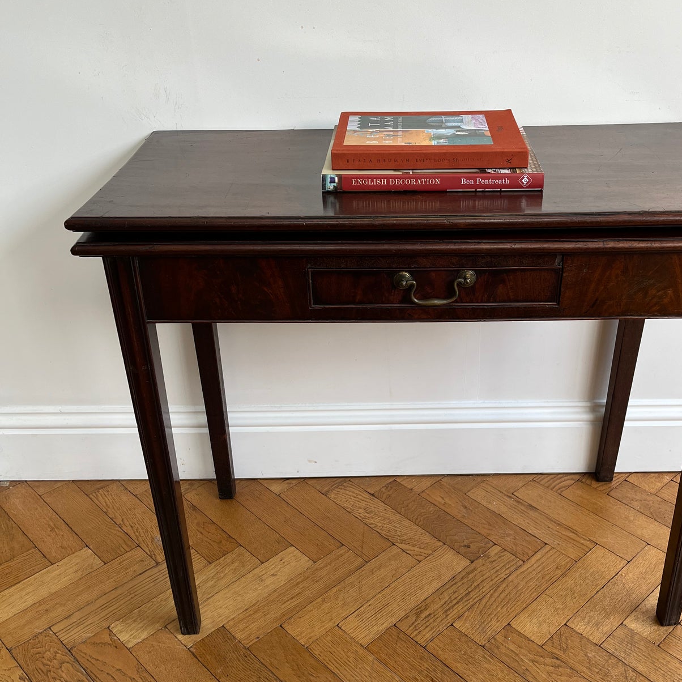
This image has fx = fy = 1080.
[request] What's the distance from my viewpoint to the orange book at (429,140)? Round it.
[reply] 143 centimeters
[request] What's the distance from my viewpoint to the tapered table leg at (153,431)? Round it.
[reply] 150 centimeters
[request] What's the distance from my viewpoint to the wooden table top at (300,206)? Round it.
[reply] 137 centimeters
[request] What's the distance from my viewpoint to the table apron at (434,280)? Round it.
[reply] 139 centimeters
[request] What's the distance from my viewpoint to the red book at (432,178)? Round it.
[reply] 139 centimeters
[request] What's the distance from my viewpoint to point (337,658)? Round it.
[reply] 163 centimeters
